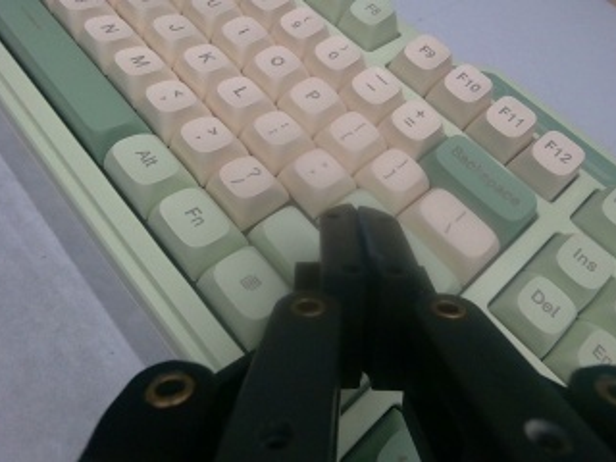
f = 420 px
The range from the camera to point (x=208, y=66) is 13.7 cm.
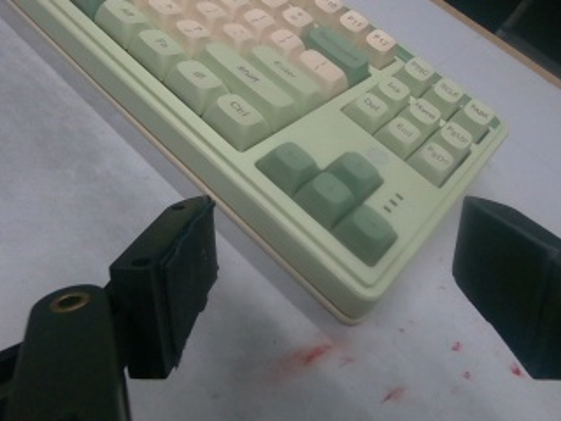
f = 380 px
The range from the camera to point (x=262, y=93) is 15.8 cm.
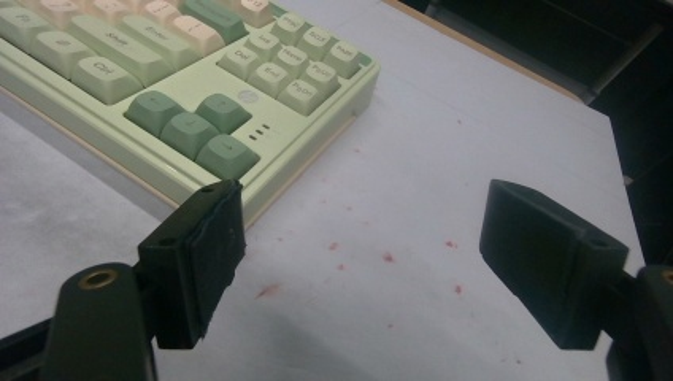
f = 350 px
The range from the camera to point (x=434, y=99) is 28.2 cm.
